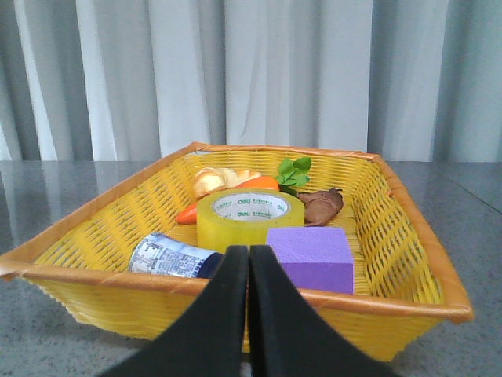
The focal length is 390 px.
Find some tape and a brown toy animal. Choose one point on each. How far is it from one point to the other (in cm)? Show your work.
Tape: at (269, 211), depth ≈ 42.1 cm
Brown toy animal: at (323, 204), depth ≈ 46.0 cm
Gap across the image ≈ 6.7 cm
Depth gap = 46.0 - 42.1 = 3.9 cm
Total distance = √(gap across the image² + depth gap²) = √(6.7² + 3.9²) = 7.8 cm
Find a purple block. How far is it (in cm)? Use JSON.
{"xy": [314, 255], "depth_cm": 26.4}
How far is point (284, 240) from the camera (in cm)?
28.3
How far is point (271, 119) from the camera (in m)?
0.742
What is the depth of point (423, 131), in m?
0.741
